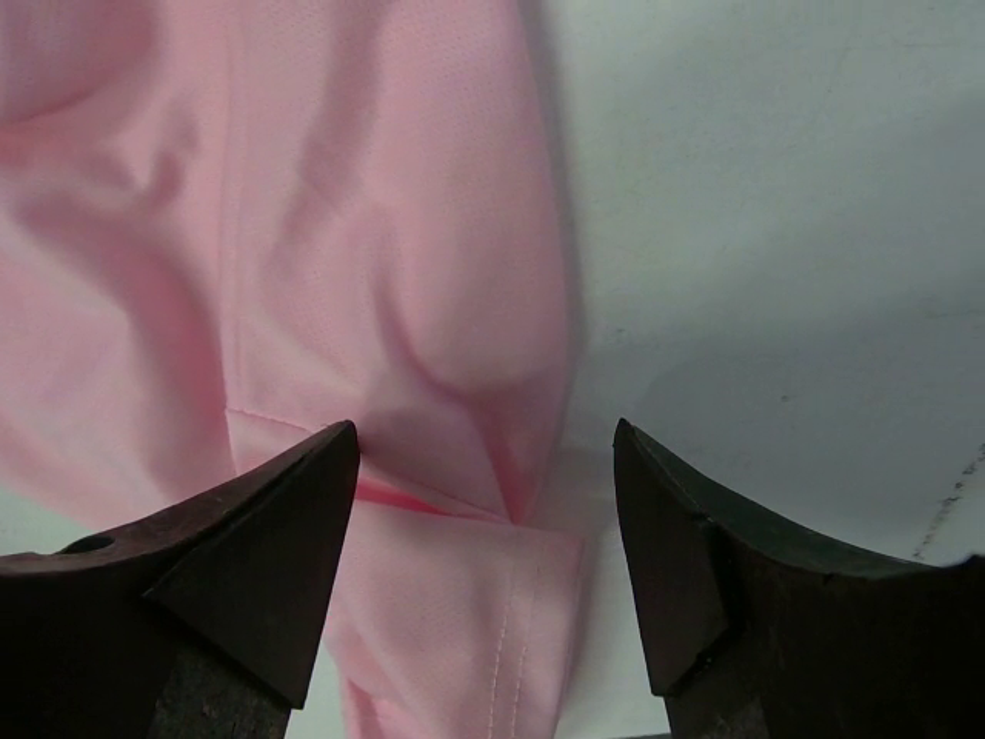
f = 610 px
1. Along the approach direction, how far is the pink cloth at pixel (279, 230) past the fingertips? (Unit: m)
0.045
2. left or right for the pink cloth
left
